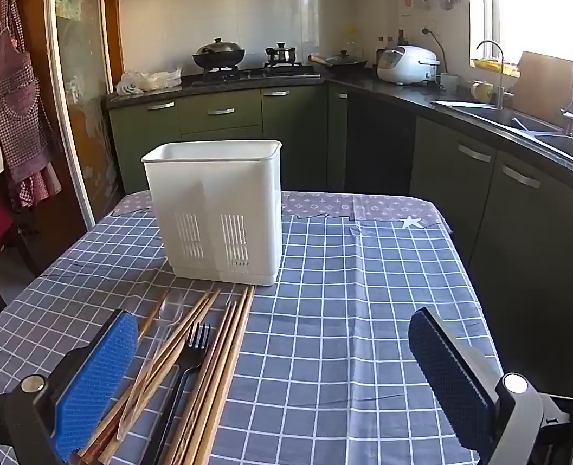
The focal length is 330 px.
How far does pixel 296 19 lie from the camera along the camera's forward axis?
205.3 cm

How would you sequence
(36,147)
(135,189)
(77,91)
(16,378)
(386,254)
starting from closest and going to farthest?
1. (16,378)
2. (386,254)
3. (36,147)
4. (77,91)
5. (135,189)

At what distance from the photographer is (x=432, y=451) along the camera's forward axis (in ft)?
0.669

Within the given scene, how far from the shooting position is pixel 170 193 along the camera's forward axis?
1.112 ft

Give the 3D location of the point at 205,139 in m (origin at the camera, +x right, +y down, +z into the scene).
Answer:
(-0.465, -0.534, 1.829)

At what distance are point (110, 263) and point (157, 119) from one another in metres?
1.505

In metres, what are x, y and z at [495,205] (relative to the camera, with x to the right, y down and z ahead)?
(0.574, -0.068, 0.783)

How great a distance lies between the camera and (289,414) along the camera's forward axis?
0.248 meters

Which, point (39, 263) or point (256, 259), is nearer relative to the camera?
point (256, 259)

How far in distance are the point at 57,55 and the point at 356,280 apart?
1.340 meters

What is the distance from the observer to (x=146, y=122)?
168.4 centimetres

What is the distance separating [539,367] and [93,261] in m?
1.026

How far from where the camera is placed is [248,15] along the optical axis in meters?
1.968

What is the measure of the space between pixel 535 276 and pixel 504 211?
0.192 m

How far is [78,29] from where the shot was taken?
116.6cm

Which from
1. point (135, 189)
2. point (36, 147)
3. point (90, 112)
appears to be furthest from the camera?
point (135, 189)

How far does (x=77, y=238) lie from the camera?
136.0 cm

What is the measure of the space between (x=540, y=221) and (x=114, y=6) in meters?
2.485

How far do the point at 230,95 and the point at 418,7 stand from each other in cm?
125.9

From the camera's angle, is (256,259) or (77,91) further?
(77,91)

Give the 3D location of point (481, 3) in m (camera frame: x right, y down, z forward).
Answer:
(1.014, -1.142, 1.176)

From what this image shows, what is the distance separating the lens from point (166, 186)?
13.20 inches

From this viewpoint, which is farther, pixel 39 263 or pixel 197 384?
pixel 39 263
